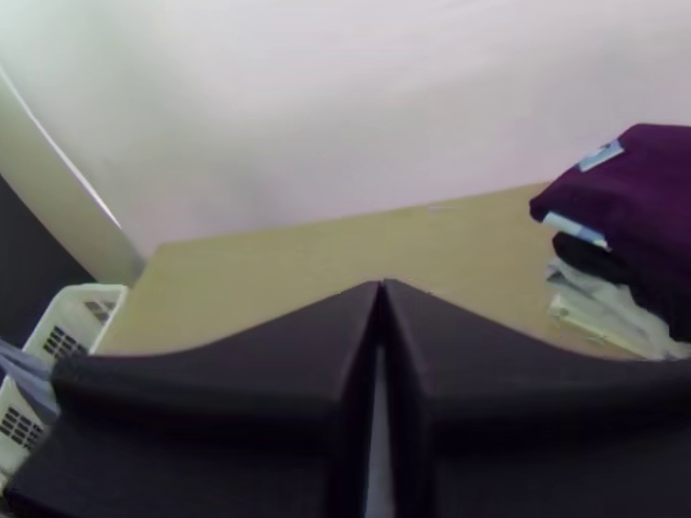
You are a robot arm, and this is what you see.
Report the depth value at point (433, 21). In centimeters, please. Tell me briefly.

Seen from the camera, point (433, 21) lies at a depth of 57.5 cm.

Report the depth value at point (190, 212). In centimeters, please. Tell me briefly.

Seen from the camera, point (190, 212) lies at a depth of 111.6 cm.

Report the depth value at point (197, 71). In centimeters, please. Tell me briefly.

Seen from the camera, point (197, 71) lies at a depth of 76.4 cm.

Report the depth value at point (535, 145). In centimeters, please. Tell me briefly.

Seen from the camera, point (535, 145) lies at a depth of 68.1 cm.

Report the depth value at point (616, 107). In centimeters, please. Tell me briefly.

Seen from the camera, point (616, 107) lies at a depth of 58.3 cm.

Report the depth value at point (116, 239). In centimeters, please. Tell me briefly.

Seen from the camera, point (116, 239) lies at a depth of 140.9 cm.

